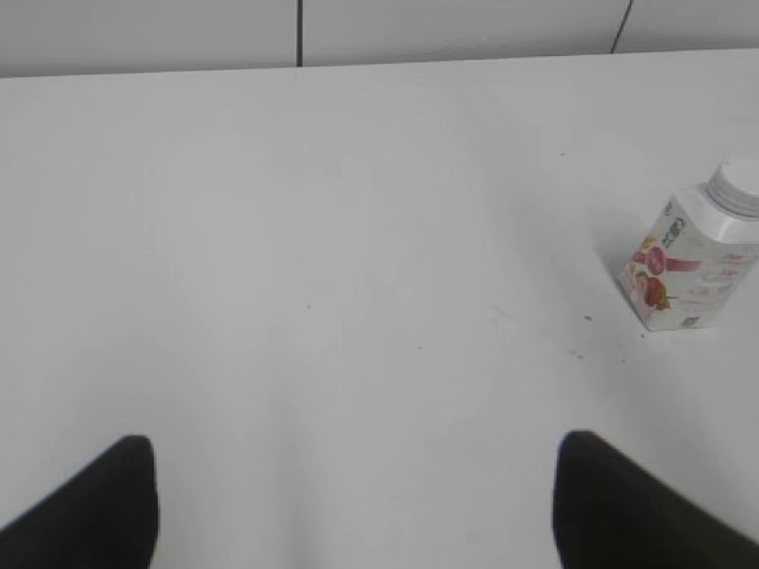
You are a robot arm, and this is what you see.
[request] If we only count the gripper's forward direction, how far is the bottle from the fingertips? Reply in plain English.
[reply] Depth-wise, along the approach, the bottle lies in front of the fingers by 27.0 cm.
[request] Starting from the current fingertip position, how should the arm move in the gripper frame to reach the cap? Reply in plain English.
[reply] I can touch the cap with my fingertips by moving 21.3 cm right, 0.1 cm up and 25.8 cm forward.
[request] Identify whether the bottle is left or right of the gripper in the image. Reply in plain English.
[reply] In this image, the bottle sits on the gripper's right.
